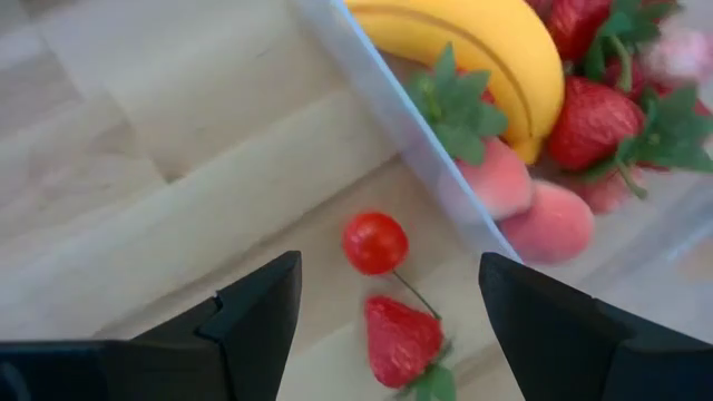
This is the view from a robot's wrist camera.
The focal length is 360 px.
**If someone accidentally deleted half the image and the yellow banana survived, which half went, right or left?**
left

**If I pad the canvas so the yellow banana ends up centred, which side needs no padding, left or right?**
left

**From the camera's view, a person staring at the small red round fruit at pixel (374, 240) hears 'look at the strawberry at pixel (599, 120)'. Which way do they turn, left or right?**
right

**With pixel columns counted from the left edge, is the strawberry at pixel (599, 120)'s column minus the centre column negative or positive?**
positive

